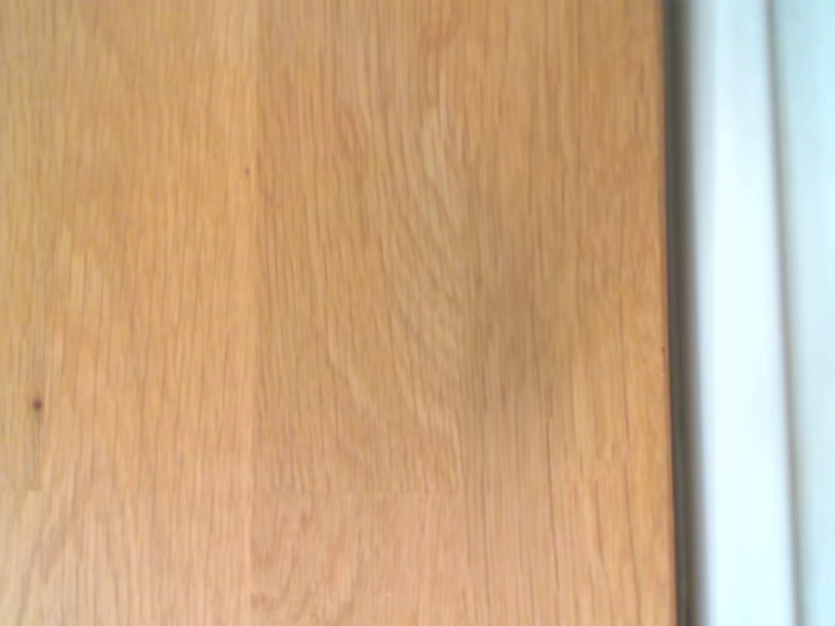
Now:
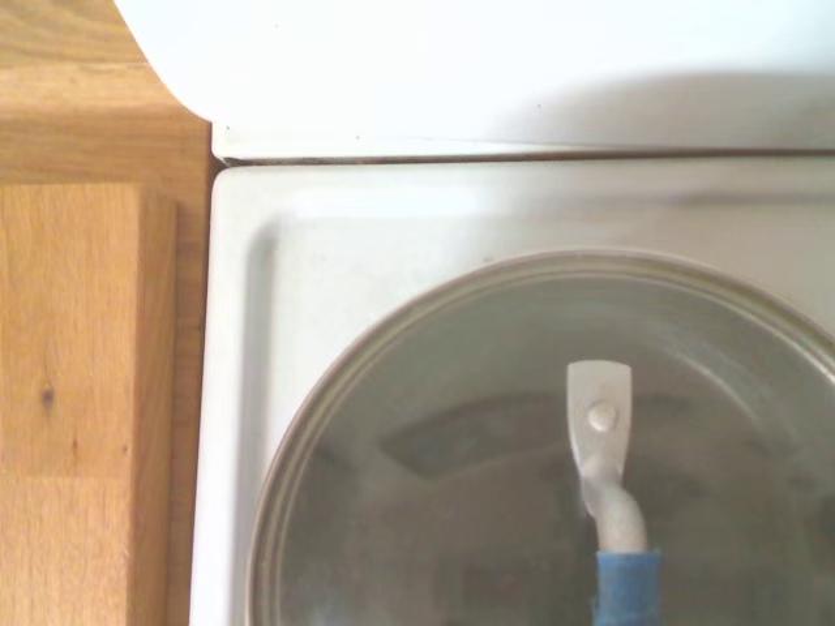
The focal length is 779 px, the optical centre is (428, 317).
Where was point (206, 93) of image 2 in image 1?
out of view
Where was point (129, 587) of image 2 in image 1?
out of view
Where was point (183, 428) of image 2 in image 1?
out of view
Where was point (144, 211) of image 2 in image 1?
out of view
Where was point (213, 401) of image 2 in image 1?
out of view
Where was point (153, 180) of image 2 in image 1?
out of view
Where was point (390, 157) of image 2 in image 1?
out of view
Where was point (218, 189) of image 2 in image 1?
out of view
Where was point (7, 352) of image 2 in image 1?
out of view
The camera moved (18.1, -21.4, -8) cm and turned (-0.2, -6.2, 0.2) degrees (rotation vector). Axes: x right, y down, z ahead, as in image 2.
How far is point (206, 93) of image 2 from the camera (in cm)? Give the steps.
In image 1: out of view, so can't triangulate
Depth ≈ 25.6 cm
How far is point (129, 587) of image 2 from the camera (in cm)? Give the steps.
In image 1: out of view, so can't triangulate
Depth ≈ 26.8 cm
